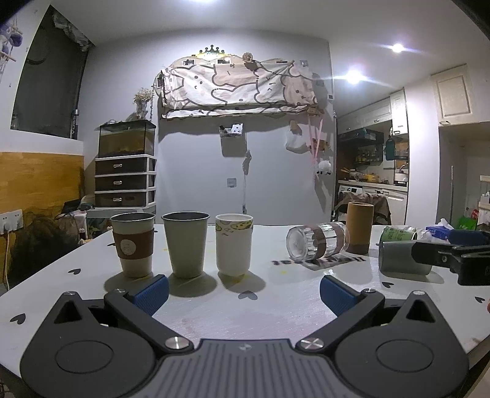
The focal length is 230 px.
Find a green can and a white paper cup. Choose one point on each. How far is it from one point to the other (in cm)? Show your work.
Green can: pixel (392, 234), depth ~ 46.3 cm
White paper cup: pixel (233, 228), depth ~ 37.5 cm
Offset across the image ~ 36.9 cm
Depth offset = 46.3 - 37.5 = 8.8 cm
Total distance = sqrt(offset across the image**2 + depth offset**2) = sqrt(36.9**2 + 8.8**2) = 37.9 cm
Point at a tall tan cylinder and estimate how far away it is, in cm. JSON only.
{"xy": [359, 213], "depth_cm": 50.9}
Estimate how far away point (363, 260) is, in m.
0.479
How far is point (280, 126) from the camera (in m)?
1.343
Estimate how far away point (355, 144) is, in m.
3.314
